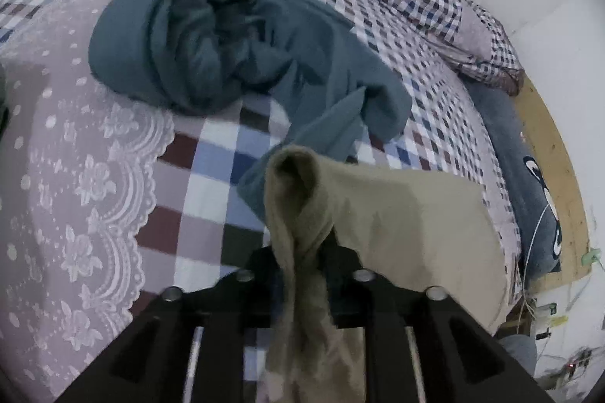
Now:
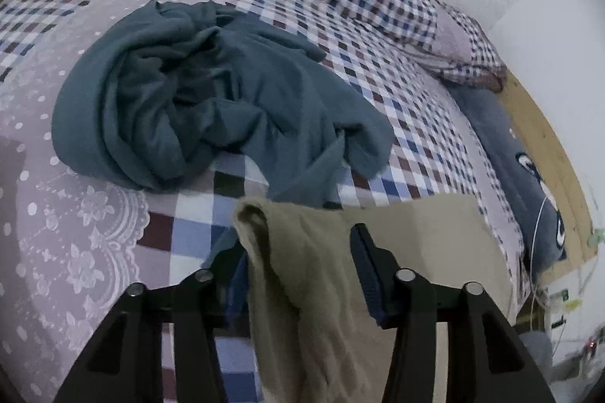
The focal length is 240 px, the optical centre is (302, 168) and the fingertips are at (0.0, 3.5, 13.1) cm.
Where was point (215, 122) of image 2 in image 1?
[249, 60]
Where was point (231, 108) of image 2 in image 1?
[264, 50]
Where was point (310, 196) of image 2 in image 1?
[328, 144]
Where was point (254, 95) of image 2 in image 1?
[285, 44]
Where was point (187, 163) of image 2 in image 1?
[222, 85]
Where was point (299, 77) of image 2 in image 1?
[331, 35]
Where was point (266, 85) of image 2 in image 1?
[298, 37]
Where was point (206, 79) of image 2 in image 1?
[241, 24]
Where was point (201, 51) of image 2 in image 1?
[237, 3]
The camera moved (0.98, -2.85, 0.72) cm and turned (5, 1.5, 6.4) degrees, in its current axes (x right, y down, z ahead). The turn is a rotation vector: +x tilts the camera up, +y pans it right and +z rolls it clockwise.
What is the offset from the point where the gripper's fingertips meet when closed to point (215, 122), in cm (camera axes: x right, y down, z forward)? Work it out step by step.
Same point in image 1: (249, 60)
Lens distortion: too large to triangulate
Estimated depth ~ 16.5 cm
Right of the camera ~ -6.3 cm
Down from the camera ~ -3.3 cm
From the fingertips = (right, down, depth) - fingertips = (-6.3, -3.3, 16.5) - (0.0, 3.5, 13.1) = (-6.3, -6.8, 3.4) cm
If I closed now, would that point be between the fingertips? no
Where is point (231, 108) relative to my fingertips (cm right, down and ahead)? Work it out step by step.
Same point in image 1: (264, 50)
Lens distortion: too large to triangulate
Estimated depth ~ 17.5 cm
Right of the camera ~ -5.5 cm
Down from the camera ~ -4.6 cm
From the fingertips = (right, down, depth) - fingertips = (-5.5, -4.6, 17.5) - (0.0, 3.5, 13.1) = (-5.5, -8.1, 4.4) cm
If I closed now, would that point be between the fingertips? no
